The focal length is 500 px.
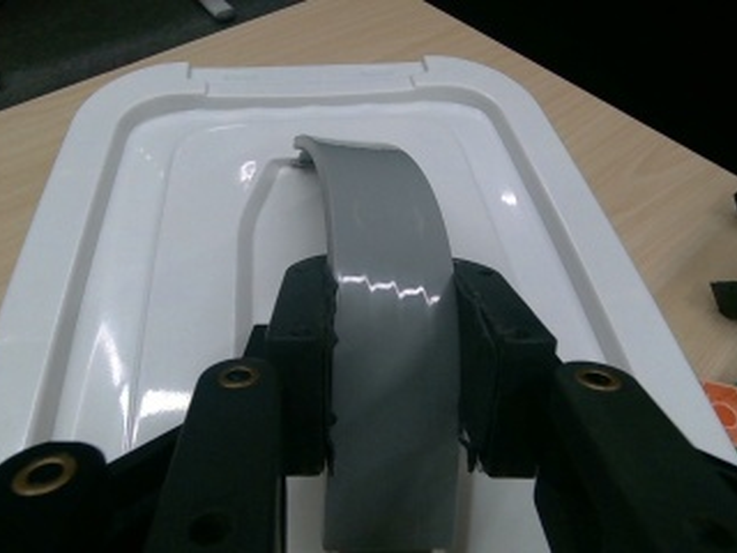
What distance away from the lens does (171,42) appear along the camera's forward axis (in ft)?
5.207

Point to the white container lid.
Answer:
(146, 300)

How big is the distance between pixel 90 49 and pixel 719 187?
174.6 centimetres

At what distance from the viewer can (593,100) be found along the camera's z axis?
1.413 feet

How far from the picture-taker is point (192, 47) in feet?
1.430

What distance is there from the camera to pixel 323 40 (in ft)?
1.498

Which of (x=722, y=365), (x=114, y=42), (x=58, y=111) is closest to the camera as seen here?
(x=722, y=365)

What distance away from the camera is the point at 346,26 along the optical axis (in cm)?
47.4

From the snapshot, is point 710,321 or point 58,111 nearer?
point 710,321

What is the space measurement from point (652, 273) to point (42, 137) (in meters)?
0.434

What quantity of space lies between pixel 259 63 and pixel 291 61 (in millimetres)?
28

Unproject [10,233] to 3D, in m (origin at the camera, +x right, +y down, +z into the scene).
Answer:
(-0.224, -0.027, 0.301)

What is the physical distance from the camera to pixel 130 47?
1.559m

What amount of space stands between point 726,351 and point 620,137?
189mm

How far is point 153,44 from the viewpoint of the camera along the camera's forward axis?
1574 millimetres

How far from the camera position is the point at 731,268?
0.331 m

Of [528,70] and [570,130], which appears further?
[528,70]

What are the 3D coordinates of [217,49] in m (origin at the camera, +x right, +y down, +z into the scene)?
(-0.134, -0.201, 0.437)
